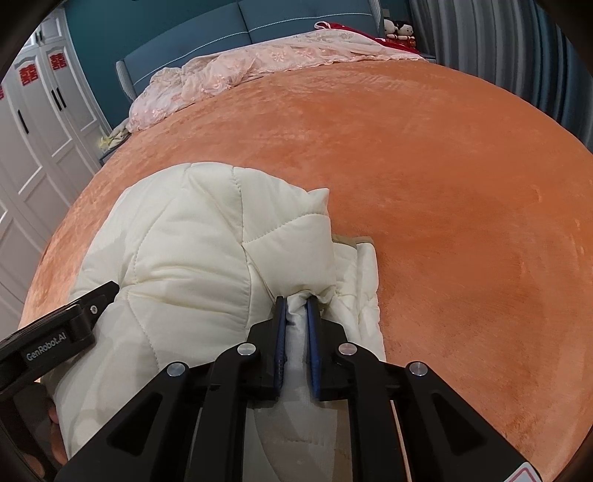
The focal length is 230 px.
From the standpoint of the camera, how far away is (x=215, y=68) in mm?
878

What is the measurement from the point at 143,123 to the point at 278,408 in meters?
1.414

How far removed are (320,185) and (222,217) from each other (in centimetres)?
12.7

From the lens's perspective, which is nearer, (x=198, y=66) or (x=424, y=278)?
(x=424, y=278)

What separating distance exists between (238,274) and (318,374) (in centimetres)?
6.2

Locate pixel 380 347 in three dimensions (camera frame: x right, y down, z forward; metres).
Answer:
(0.043, 0.051, 0.106)

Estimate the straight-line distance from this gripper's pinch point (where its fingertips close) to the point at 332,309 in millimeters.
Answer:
25

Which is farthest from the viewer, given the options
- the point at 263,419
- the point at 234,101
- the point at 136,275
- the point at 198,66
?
the point at 198,66

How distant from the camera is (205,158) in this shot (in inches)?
13.29

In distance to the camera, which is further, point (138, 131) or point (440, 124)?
point (138, 131)

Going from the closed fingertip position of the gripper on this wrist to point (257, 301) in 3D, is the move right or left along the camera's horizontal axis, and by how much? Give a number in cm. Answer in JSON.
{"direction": "left", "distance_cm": 2.1}

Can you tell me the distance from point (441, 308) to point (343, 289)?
0.062 m

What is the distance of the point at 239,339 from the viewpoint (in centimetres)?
10.2

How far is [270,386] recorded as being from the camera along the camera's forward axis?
0.060 metres

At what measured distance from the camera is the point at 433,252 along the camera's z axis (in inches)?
5.59

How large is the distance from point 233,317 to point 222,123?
49.4cm

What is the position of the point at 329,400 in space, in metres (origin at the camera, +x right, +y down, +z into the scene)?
(0.010, 0.049, 0.062)

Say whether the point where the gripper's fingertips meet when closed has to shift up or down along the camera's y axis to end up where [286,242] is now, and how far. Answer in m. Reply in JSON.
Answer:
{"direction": "up", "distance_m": 0.040}

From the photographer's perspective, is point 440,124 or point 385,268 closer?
point 385,268

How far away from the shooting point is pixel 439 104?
1.046ft

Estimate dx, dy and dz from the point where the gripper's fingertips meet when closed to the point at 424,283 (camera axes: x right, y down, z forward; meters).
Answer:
(0.080, -0.015, 0.001)

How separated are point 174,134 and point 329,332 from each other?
2.327 ft

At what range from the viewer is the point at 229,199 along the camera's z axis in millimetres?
112

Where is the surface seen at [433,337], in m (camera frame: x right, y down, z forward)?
(0.075, 0.048, 0.103)

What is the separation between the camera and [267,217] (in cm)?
10.8

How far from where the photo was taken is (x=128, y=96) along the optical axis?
1.051 m

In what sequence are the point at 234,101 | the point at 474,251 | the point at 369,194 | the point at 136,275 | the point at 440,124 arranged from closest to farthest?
the point at 136,275, the point at 474,251, the point at 369,194, the point at 440,124, the point at 234,101
